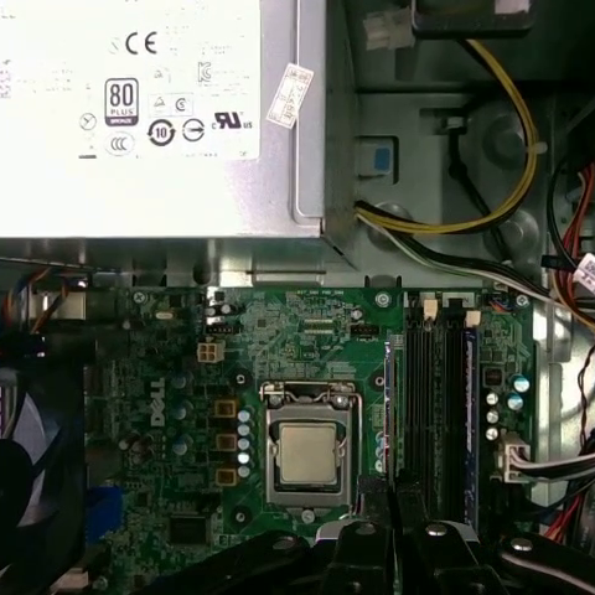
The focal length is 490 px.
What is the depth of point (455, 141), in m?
0.27
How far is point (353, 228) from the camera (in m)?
0.23
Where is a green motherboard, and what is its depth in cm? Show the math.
Position in the image: (246, 405)
Opposite edges: (309, 289), (309, 537)
Size in pixels = 537 - 289 = 248 px
Physical size ≈ 13.2 cm
Distance = focal length · physical size / size in pixels = 490 · 13.2 / 248 = 26.1 cm
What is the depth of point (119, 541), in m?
0.27
